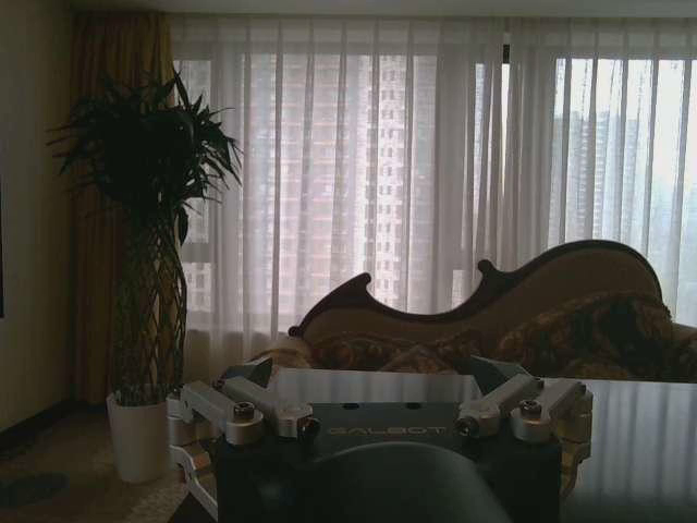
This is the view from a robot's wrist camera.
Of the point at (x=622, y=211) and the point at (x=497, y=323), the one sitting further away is the point at (x=622, y=211).
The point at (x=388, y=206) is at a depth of 8 feet.
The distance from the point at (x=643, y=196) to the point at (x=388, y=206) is 5 feet.
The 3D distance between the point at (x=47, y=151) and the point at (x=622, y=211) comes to 11 feet.
